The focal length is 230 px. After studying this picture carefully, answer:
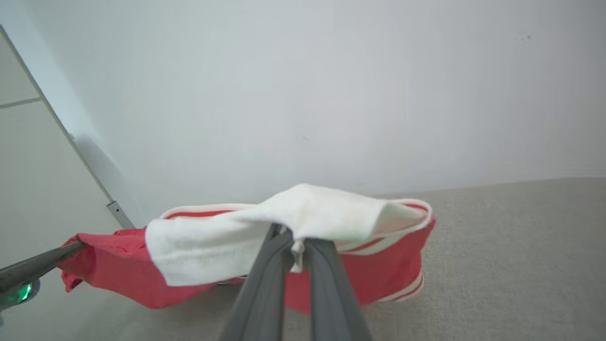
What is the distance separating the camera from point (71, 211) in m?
0.912

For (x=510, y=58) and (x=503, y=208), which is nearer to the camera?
(x=503, y=208)

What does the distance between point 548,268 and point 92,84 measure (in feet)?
4.257

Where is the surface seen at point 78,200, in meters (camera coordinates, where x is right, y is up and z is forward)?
(-0.943, -0.131, 0.950)

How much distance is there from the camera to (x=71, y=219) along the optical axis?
0.900 meters

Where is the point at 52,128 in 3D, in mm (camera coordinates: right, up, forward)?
(-957, 158, 847)

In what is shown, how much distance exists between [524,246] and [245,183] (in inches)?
30.35

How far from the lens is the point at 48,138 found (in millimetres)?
814

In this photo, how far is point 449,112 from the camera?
555 millimetres

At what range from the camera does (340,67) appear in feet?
1.926

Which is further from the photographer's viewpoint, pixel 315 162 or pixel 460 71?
pixel 315 162

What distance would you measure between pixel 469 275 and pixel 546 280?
66 mm

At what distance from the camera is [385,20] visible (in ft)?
1.688

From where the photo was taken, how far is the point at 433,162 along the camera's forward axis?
0.619 metres

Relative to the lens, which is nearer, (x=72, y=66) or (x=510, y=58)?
(x=510, y=58)

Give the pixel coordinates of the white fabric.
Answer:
[265,227]

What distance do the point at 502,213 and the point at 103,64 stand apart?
46.11 inches

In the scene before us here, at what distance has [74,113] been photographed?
0.980m
